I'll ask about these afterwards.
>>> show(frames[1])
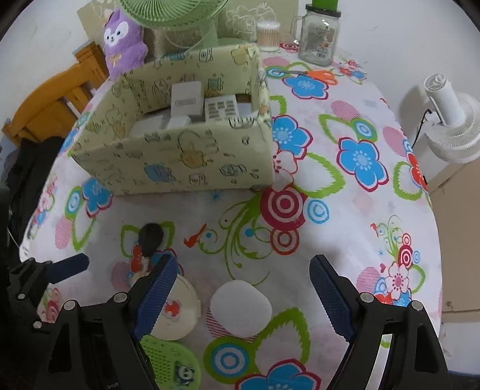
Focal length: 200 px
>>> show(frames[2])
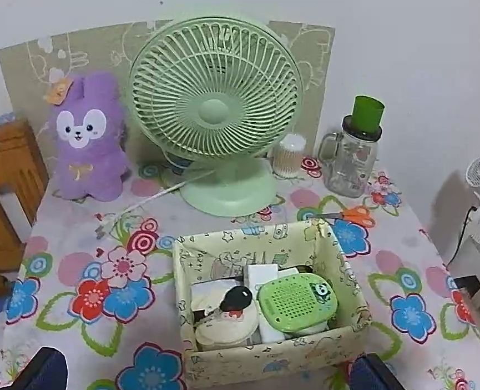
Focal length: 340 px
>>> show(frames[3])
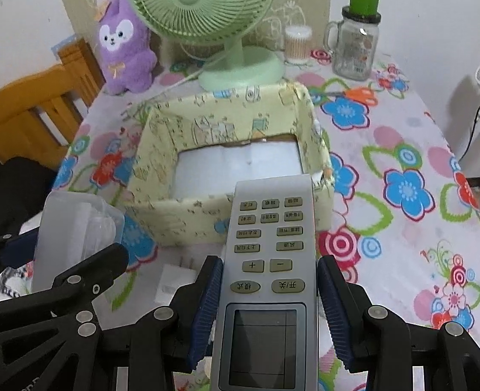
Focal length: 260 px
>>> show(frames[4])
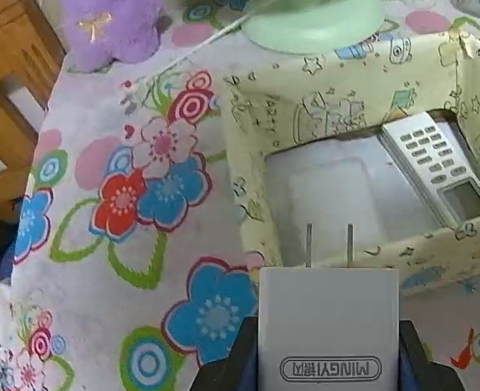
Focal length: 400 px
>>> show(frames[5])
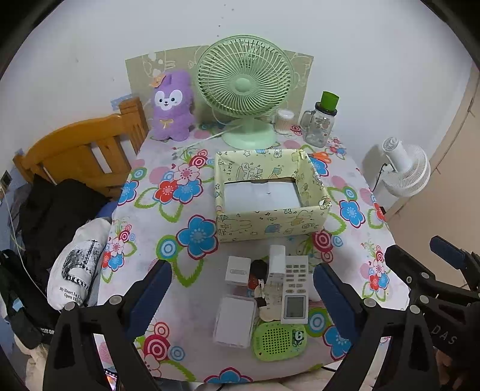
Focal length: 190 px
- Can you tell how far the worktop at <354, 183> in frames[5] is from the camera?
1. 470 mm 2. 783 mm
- 1
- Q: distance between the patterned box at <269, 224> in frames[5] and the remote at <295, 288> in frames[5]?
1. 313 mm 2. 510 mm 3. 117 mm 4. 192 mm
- 3
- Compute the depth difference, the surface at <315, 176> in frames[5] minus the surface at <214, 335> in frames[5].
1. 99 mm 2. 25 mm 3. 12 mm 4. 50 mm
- 1
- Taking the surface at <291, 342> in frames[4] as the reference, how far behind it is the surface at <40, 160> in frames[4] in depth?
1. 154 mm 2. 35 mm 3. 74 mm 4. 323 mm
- 4
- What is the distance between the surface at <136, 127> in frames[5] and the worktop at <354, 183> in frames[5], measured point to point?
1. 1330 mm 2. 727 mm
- 2
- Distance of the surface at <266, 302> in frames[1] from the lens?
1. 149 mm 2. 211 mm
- 1
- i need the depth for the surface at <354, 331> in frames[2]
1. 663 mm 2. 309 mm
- 2
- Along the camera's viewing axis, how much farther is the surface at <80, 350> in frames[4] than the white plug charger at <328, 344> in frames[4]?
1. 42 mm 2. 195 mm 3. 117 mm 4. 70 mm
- 2
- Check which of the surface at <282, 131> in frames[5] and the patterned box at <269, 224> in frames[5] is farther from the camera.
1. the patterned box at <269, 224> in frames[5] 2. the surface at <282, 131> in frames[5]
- 2
